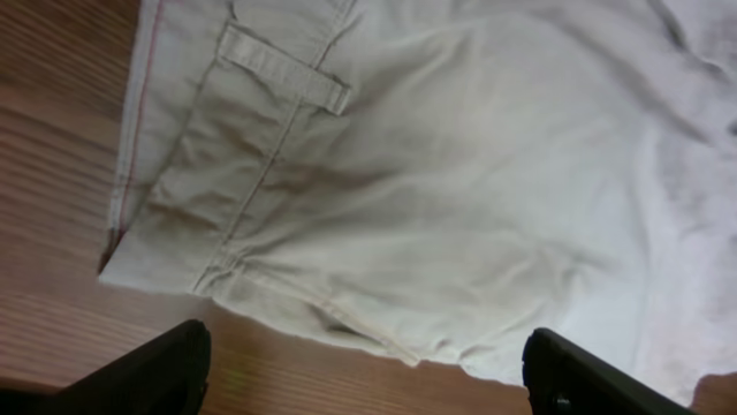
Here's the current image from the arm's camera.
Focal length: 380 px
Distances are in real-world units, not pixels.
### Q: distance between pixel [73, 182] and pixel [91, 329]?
0.100 m

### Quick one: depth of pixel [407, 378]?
0.295 m

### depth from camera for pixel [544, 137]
0.204 m

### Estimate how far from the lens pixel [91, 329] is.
0.223 m

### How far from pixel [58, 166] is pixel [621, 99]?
0.285 m

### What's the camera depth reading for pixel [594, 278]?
0.269 m

